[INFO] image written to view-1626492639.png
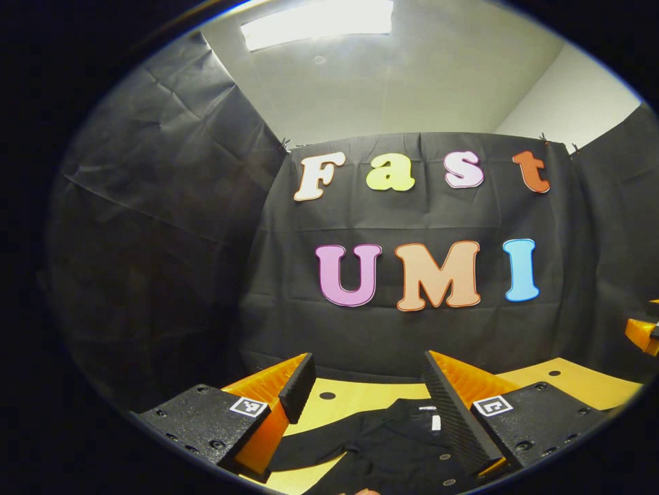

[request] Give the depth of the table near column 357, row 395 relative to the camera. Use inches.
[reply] Close to 21.6 inches.
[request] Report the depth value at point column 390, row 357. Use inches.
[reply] Close to 28.5 inches.
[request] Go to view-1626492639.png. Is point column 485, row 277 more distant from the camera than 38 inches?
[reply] Nope.
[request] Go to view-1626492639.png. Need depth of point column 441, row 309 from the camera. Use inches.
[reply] Looks like 27.4 inches.
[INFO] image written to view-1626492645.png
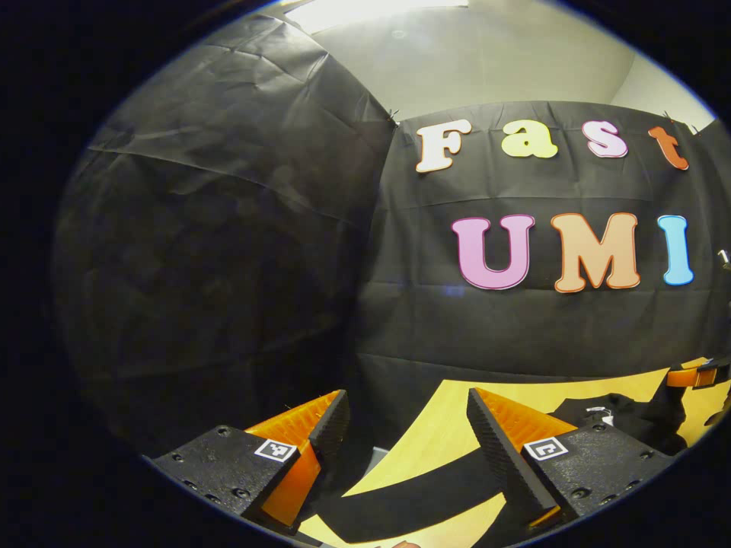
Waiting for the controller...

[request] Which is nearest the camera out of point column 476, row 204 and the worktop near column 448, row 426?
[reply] Closer: the worktop near column 448, row 426
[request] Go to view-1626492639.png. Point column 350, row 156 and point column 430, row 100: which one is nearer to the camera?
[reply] Point column 350, row 156 is closer.
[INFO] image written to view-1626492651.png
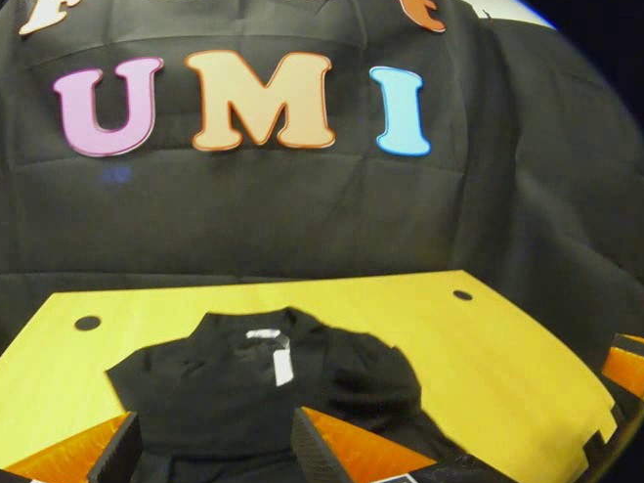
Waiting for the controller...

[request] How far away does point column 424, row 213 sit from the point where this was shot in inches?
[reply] Roughly 32.7 inches from the viewpoint.
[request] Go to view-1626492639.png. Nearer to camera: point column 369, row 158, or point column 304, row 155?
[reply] That's point column 369, row 158.
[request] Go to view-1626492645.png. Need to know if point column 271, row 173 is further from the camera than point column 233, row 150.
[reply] Yep.
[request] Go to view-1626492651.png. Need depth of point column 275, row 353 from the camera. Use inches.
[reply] About 15.6 inches.
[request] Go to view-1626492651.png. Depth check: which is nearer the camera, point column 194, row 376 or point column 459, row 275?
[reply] It looks like point column 194, row 376 is nearer.
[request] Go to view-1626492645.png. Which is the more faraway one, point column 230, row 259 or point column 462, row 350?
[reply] Farther: point column 462, row 350
